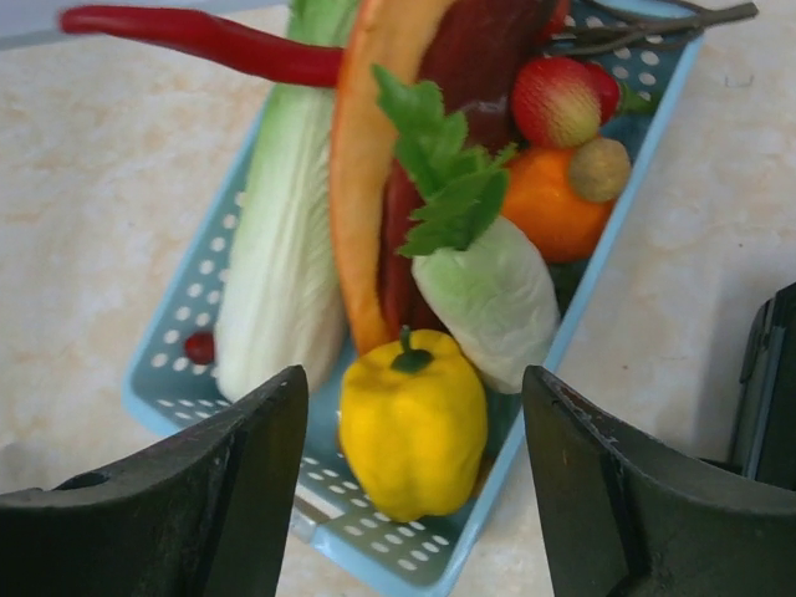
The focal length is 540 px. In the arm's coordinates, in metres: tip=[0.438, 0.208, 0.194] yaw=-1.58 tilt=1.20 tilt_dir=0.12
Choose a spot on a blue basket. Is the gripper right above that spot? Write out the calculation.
Blue basket: pixel (404, 559)
Where the gripper would land: (519, 426)
Error right in the picture ~ -0.043 m
Error up in the picture ~ -0.062 m
Picture right, in the arm's axes = (cos(yaw), sin(yaw)) = (cos(-1.58), sin(-1.58)) = (-0.009, -1.000)
Picture up, in the arm's axes = (-sin(yaw), cos(yaw)) = (1.000, -0.009)
Move = error right * picture right + error up * picture up = -0.043 * (-0.009, -1.000) + (-0.062) * (1.000, -0.009) = (-0.062, 0.044) m
New position = tip + move = (0.438, 0.208) + (-0.062, 0.044) = (0.376, 0.252) m
Distance to move = sqrt((-0.062)**2 + 0.044**2) = 0.076 m
Lined up (within 0.02 m)? 0.076 >= 0.02, so no
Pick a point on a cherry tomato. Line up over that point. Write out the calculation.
Cherry tomato: pixel (199, 348)
Where the gripper would land: (519, 426)
Error right in the picture ~ -0.173 m
Error up in the picture ~ 0.043 m
Picture right, in the arm's axes = (cos(yaw), sin(yaw)) = (cos(-1.58), sin(-1.58)) = (-0.009, -1.000)
Picture up, in the arm's axes = (-sin(yaw), cos(yaw)) = (1.000, -0.009)
Move = error right * picture right + error up * picture up = -0.173 * (-0.009, -1.000) + 0.043 * (1.000, -0.009) = (0.045, 0.173) m
New position = tip + move = (0.438, 0.208) + (0.045, 0.173) = (0.483, 0.381) m
Distance to move = sqrt(0.045**2 + 0.173**2) = 0.179 m
Lined up already (within 0.02 m)? 0.179 >= 0.02, so no
